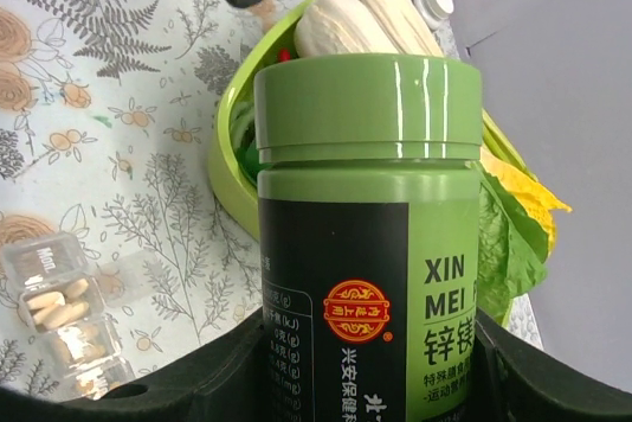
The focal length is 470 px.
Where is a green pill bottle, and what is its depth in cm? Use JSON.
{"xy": [368, 138], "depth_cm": 8.1}
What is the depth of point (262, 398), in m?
0.107
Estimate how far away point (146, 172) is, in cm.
35.3
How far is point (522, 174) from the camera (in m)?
0.496
